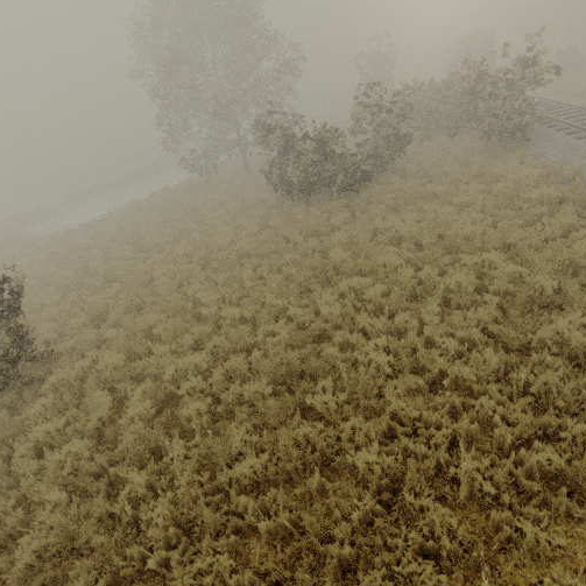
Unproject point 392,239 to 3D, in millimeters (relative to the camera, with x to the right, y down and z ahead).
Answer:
(3107, -1714, 11643)

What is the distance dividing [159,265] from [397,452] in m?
11.7

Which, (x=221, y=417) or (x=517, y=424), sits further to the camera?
(x=221, y=417)

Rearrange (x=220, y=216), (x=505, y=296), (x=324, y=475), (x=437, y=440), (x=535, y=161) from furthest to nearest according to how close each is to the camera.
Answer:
(x=220, y=216) → (x=535, y=161) → (x=505, y=296) → (x=324, y=475) → (x=437, y=440)

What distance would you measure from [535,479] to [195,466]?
186 inches

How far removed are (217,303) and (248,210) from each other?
30.6 ft

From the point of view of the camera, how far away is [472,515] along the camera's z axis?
14.7ft

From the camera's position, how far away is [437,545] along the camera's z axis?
4.19 meters

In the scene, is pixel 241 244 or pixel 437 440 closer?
pixel 437 440

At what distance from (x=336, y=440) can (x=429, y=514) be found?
1.92 m

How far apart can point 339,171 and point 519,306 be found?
10149 millimetres

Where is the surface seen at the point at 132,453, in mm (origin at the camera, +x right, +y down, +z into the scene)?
(-2664, 2643, 6297)

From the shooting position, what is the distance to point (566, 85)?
87.3 feet

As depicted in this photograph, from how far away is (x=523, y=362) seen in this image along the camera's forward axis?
20.3ft

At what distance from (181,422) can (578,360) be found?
6.49m

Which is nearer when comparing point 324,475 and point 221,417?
point 324,475

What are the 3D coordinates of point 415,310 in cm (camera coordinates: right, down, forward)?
(272, 37, 833)

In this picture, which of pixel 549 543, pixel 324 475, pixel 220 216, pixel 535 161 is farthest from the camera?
pixel 220 216

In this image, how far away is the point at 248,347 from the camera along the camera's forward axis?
8.62m

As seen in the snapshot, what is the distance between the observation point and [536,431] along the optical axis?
16.9ft

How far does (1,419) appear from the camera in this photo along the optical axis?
878cm

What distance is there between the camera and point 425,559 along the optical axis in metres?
4.29

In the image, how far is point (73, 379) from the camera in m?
9.16
